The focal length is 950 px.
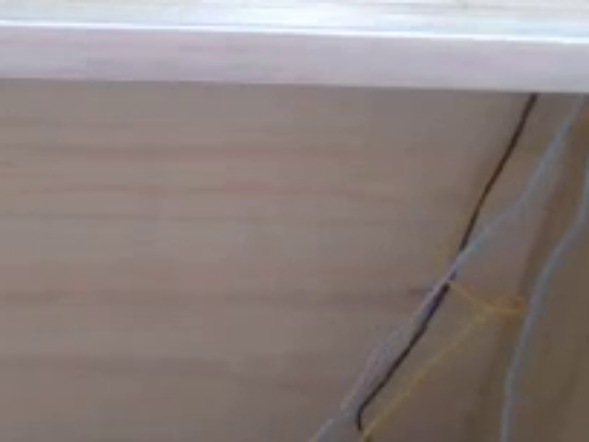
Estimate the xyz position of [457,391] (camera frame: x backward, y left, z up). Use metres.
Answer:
(-1.124, -0.190, -0.204)

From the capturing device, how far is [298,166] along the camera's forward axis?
34.67 inches

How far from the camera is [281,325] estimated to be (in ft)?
3.373

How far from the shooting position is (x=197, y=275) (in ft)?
3.163

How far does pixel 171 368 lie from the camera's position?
1.063 meters

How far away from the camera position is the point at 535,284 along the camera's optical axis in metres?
0.966

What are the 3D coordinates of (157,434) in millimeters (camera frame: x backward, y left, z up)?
(-1145, 170, -263)

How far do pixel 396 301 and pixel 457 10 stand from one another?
727 millimetres

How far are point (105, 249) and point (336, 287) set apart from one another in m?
0.241

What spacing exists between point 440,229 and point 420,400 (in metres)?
0.272

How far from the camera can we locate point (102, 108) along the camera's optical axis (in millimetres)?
821

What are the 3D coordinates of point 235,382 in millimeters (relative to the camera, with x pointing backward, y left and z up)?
(-1090, 71, -189)

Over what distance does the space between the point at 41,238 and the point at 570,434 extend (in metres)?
0.536

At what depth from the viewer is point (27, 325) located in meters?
0.993

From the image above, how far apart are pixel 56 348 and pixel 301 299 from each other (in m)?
0.273

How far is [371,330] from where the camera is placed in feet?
3.429

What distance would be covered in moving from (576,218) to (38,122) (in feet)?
1.598

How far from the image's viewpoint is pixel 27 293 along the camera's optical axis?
3.144ft
